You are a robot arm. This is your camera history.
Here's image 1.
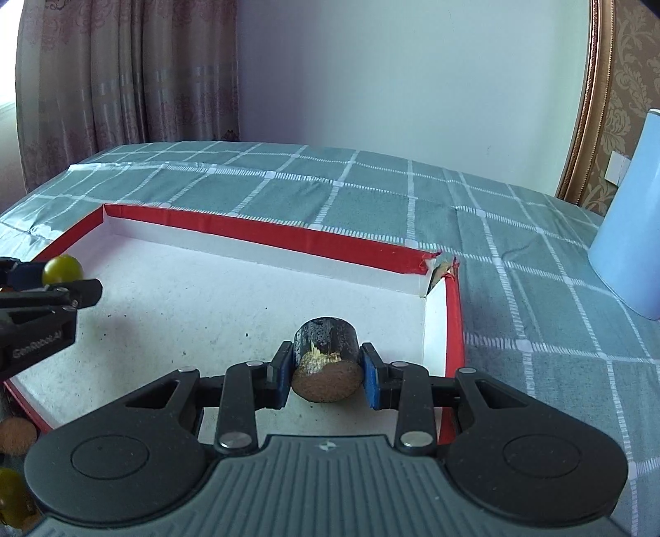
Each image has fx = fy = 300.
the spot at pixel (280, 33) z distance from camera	881 mm
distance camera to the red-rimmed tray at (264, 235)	227 mm
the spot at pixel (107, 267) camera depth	223 mm
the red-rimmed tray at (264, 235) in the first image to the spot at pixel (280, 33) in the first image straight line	1092 mm
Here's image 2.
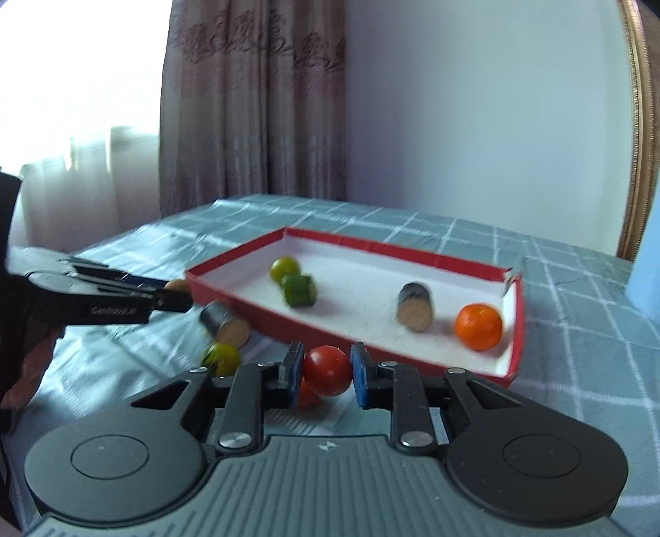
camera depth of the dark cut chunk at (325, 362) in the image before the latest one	118 mm
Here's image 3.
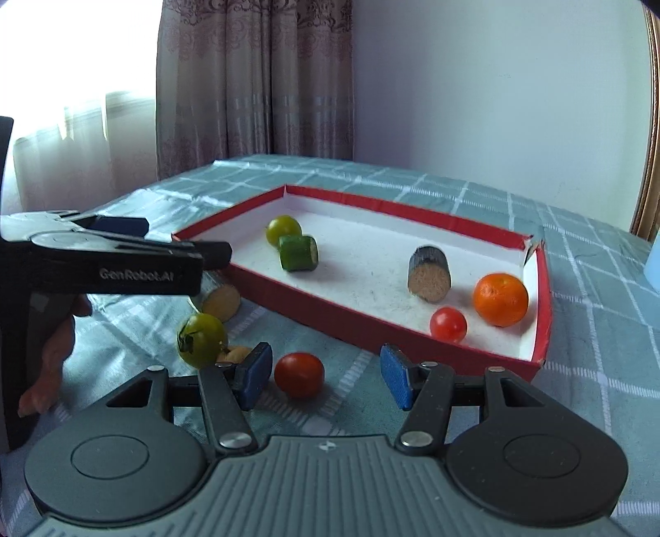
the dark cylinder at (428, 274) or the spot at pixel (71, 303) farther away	the dark cylinder at (428, 274)
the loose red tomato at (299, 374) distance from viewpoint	154 mm
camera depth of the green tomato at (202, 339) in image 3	167 mm
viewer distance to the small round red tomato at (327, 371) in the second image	124 mm
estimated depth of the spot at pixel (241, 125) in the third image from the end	1185 mm
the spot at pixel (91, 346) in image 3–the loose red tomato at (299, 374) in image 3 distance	168 mm
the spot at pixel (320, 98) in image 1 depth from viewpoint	980 mm
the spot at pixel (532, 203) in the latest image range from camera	503 mm
